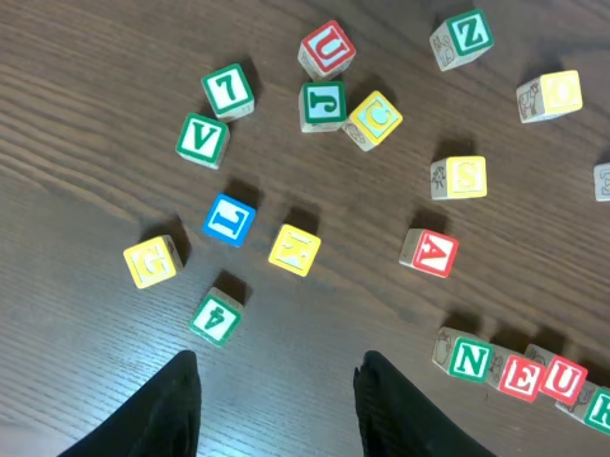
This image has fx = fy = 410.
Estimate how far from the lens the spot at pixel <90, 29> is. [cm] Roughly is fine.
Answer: 31 cm
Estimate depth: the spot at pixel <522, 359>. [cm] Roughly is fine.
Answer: 32 cm
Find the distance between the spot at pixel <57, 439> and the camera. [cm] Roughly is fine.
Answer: 31 cm
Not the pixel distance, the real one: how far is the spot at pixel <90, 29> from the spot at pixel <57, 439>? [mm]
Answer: 325 mm
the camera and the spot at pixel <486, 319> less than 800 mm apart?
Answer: yes
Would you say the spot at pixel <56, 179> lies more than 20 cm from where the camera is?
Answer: yes
